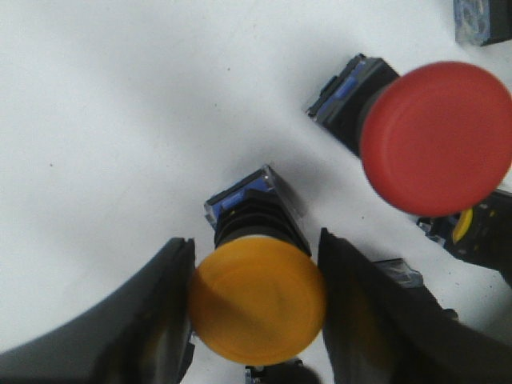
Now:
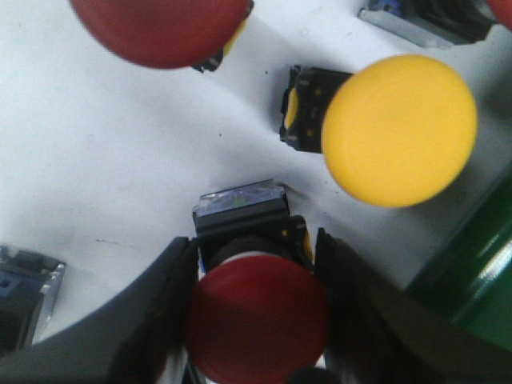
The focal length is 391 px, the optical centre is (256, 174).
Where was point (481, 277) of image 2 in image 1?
out of view
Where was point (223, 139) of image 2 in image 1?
[365, 222]
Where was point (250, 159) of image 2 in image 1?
[385, 242]
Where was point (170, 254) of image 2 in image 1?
on the gripper
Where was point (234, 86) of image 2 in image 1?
hidden
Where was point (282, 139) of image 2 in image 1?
[431, 237]
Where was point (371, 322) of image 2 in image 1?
on the gripper
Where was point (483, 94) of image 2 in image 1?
out of view
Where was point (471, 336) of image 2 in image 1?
on the gripper
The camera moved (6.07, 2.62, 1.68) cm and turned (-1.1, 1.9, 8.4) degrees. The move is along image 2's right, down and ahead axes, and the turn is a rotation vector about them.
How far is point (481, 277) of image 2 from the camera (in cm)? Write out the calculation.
Match in image 1: out of view, so can't triangulate
Depth by eye ≈ 11.8 cm
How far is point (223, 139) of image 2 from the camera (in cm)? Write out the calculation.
Match in image 1: (365, 222)
Lens distortion: small
Without the rotation = (365, 222) rotated by (1.1, -1.9, -8.4) degrees = (356, 199)
Shift in x = 356 − 223 = 133 px
Pixels from centre = 356 − 256 = 100 px
Depth = (focal length × move right − pixels from centre × move ahead) ÷ shift = (391 × 6.07 − 100 × 1.68) ÷ 133 = (2373.37 − 168) ÷ 133 = 2205.37 ÷ 133 = 16.6 cm
